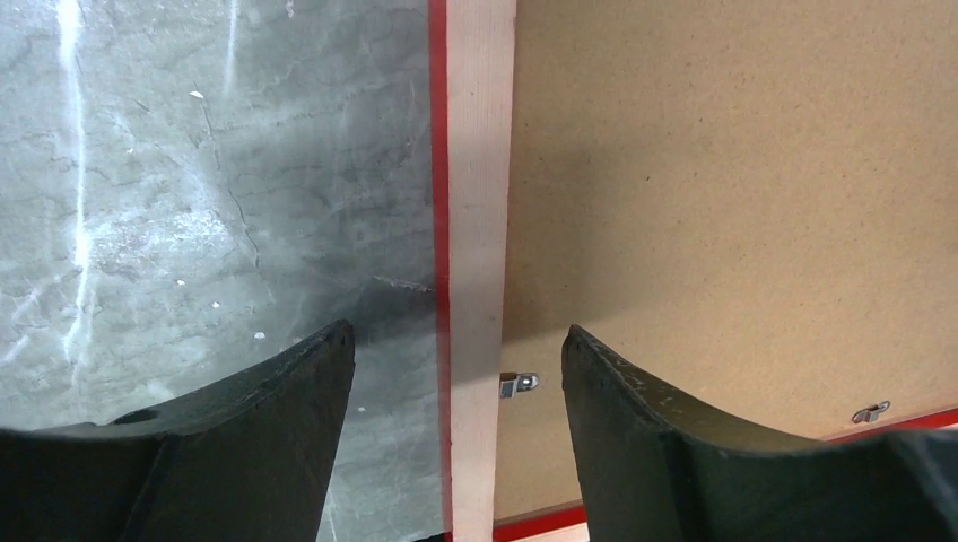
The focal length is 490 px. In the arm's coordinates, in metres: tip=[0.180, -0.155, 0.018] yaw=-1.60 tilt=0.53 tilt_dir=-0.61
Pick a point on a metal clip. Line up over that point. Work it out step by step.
Metal clip: pixel (516, 383)
Spot straight below the gripper: (457, 331)
Error right in the picture ≈ 0.022 m
Error up in the picture ≈ -0.028 m
Picture right, in the arm's axes = (cos(yaw), sin(yaw)) = (cos(-1.60), sin(-1.60)) = (-0.029, -1.000)
Picture up, in the arm's axes = (-sin(yaw), cos(yaw)) = (1.000, -0.029)
Move = error right · picture right + error up · picture up = 0.022 · (-0.029, -1.000) + (-0.028) · (1.000, -0.029) = (-0.029, -0.021) m
New position = tip + move = (0.180, -0.155) + (-0.029, -0.021) = (0.151, -0.176) m
Length of the move = √((-0.029)² + (-0.021)²) = 0.036 m
Already lined up (within 0.02 m)? 0.036 ≥ 0.02, so no
